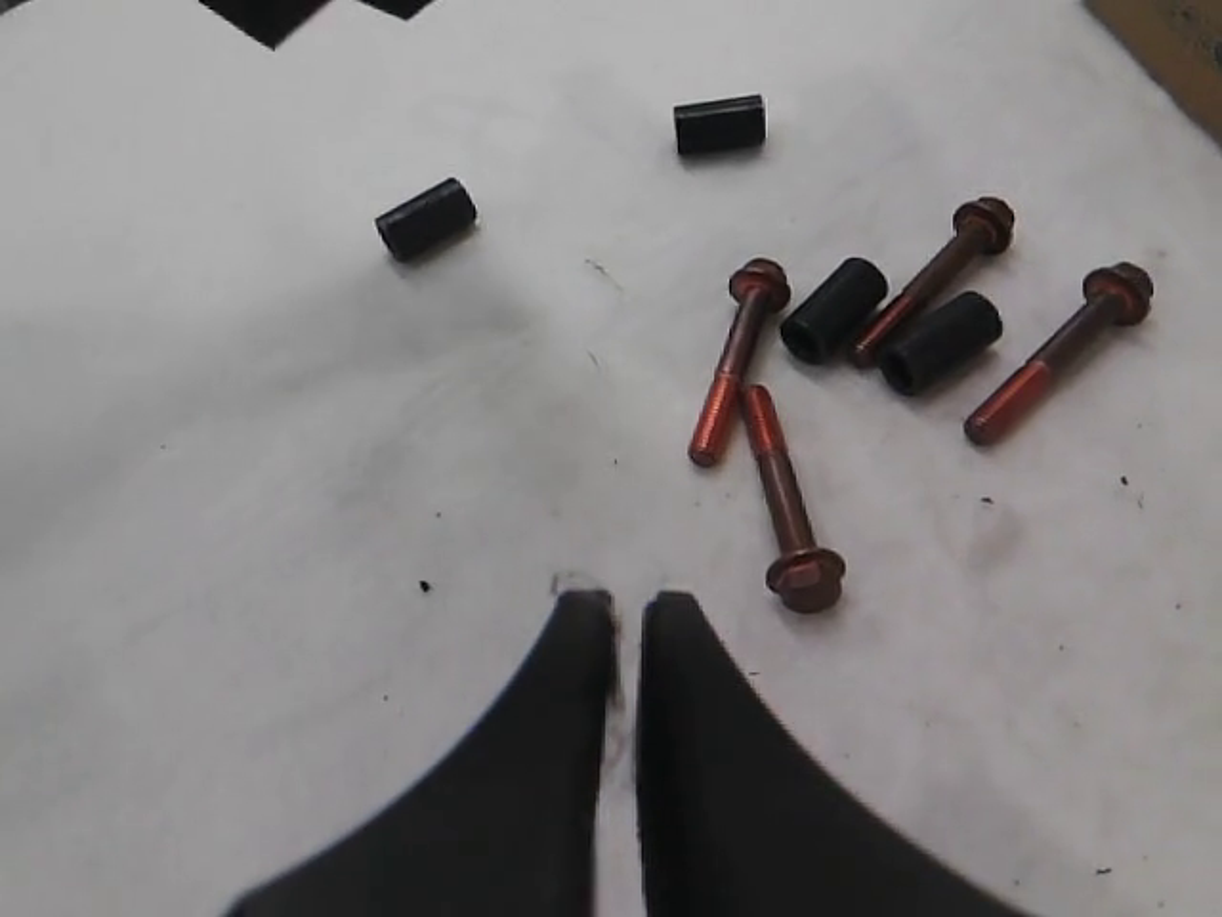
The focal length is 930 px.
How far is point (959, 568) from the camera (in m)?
0.246
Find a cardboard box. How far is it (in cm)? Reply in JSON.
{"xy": [1173, 37], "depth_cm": 33.3}
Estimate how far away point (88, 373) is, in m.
0.339
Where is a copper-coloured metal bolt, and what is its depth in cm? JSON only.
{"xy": [1117, 291], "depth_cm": 27.9}
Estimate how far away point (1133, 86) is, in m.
0.350
